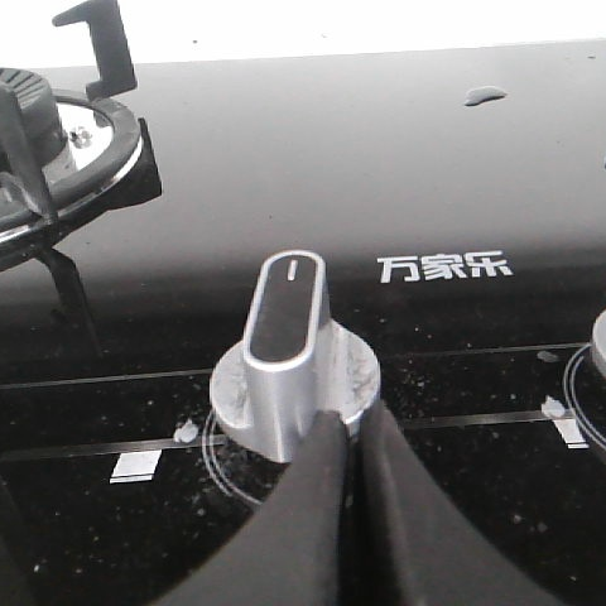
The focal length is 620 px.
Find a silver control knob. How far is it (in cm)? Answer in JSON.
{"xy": [296, 365], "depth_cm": 12.7}
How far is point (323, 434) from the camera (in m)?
0.095
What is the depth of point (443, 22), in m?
0.522
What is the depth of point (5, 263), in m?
0.235
